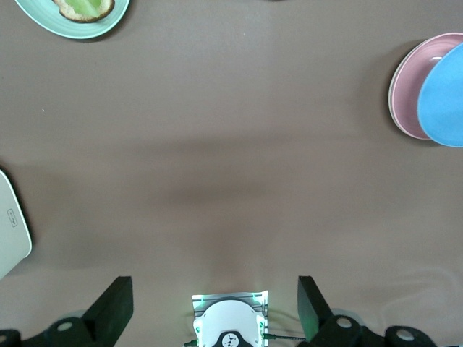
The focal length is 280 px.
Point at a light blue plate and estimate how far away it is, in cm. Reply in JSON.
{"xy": [441, 94], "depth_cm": 53.9}
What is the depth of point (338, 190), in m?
0.636
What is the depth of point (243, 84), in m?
0.540
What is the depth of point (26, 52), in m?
0.495
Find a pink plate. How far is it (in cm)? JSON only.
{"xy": [417, 65], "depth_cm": 54.0}
